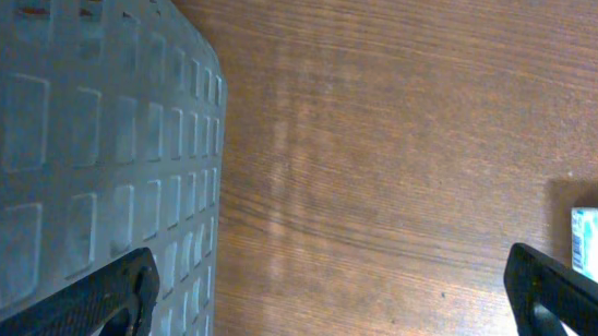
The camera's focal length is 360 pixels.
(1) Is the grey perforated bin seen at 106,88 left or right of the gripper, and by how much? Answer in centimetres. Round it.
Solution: Left 9 cm.
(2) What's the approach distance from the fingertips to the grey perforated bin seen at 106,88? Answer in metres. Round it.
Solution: 0.06 m.
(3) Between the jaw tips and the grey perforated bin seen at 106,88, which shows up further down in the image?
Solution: The jaw tips.
